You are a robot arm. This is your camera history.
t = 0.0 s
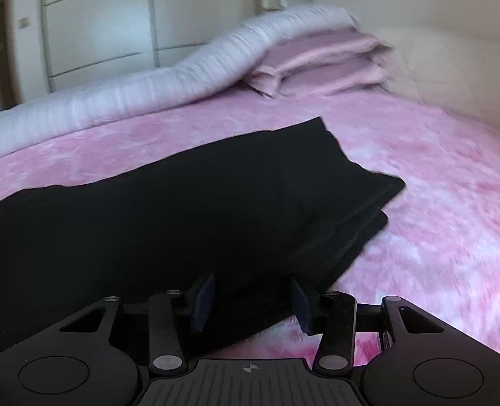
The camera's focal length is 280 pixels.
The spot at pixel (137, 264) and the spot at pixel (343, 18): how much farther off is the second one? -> approximately 62.2 cm
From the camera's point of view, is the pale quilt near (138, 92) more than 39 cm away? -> yes
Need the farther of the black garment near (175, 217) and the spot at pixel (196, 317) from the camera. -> the black garment near (175, 217)
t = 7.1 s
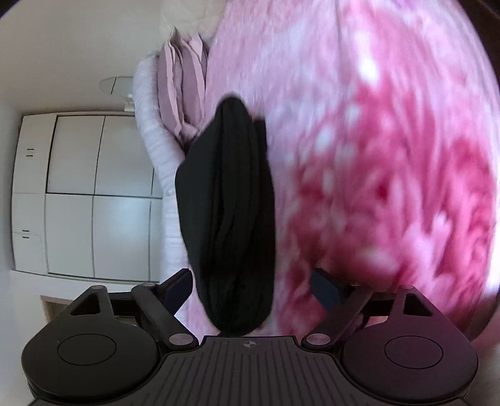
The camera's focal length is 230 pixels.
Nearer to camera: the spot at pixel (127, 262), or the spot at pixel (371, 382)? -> the spot at pixel (371, 382)
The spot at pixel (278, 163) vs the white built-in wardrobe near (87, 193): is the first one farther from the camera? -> no
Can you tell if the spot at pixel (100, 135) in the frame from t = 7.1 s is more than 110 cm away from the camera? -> yes
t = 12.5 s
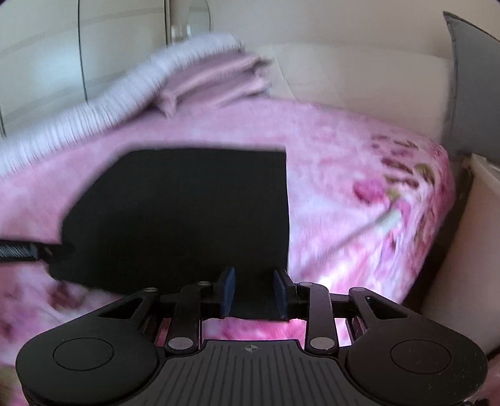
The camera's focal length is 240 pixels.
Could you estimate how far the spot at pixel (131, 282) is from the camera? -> approximately 13.7 cm
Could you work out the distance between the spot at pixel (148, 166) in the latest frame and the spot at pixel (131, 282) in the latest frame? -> approximately 17.6 cm
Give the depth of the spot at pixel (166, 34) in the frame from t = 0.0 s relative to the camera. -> approximately 183.3 cm
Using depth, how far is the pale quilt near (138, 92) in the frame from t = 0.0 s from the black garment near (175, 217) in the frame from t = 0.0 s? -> approximately 64.6 cm
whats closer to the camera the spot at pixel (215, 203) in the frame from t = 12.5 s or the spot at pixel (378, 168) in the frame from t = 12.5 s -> the spot at pixel (215, 203) in the frame from t = 12.5 s
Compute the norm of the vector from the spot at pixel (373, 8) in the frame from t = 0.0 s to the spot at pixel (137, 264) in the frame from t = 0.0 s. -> approximately 140.4 cm
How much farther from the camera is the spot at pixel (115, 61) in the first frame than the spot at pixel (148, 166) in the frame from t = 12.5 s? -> 151.1 cm
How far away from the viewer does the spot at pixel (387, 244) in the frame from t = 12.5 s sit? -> approximately 24.5 cm
